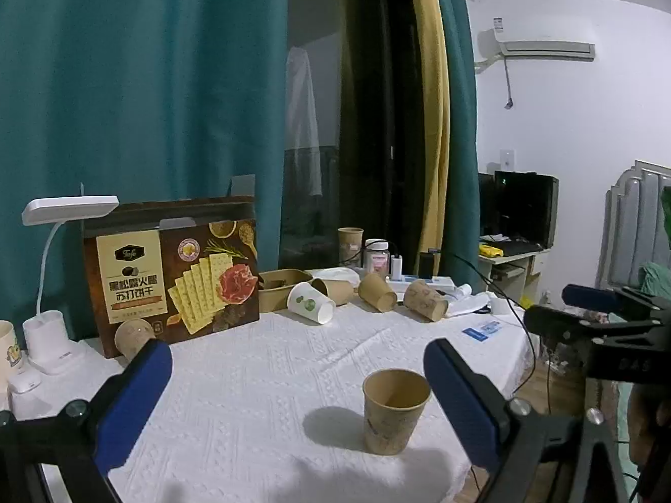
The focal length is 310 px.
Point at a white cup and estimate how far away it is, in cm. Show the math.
Position in the image: (306, 300)
Edges: (290, 292), (333, 312)
Size in the image = √((333 - 290)² + (312 - 292)²) = 47 px
True size ≈ 10.0 cm
Distance = focal length · true size / size in the image = 310 · 10.0 / 47 = 66.0 cm
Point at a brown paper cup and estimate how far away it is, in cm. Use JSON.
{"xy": [396, 394], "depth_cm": 32.5}
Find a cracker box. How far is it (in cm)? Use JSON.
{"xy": [177, 266], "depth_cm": 52.2}
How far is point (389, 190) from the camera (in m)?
1.327
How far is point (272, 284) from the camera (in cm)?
77.8
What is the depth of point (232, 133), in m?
0.646
